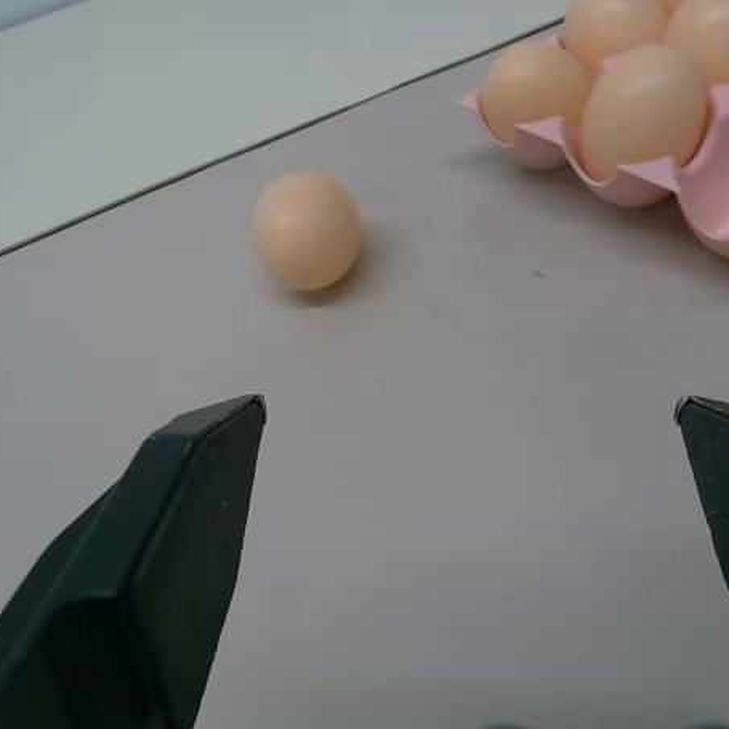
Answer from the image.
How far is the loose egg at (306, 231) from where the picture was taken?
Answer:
Its depth is about 8.1in.
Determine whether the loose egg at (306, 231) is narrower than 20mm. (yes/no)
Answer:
No.
